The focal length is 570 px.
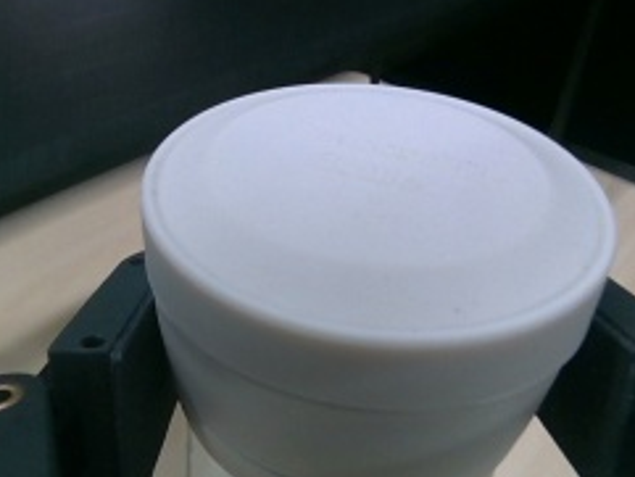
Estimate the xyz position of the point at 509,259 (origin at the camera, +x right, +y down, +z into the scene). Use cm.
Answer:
(2.1, 0.2, 6.4)

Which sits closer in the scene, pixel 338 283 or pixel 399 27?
pixel 338 283

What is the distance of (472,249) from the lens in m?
0.07

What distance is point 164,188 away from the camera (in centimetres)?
6.9

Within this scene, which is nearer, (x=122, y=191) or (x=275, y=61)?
(x=275, y=61)

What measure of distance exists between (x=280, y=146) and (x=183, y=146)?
0.01m

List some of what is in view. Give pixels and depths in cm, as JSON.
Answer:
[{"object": "container", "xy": [378, 256], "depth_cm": 6.2}]

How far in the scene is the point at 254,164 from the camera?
2.90 inches

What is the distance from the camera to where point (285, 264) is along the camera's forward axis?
6.1 centimetres

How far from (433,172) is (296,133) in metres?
0.02

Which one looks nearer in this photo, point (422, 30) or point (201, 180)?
point (201, 180)

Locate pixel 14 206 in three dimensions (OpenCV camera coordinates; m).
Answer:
(-0.079, -0.008, 0.145)

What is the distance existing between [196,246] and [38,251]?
18.49 inches

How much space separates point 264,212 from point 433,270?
20 millimetres

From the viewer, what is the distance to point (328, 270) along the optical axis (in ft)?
0.20

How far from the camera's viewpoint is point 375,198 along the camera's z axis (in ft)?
0.23

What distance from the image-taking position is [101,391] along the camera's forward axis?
0.07 metres

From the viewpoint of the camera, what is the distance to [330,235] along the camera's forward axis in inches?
2.54
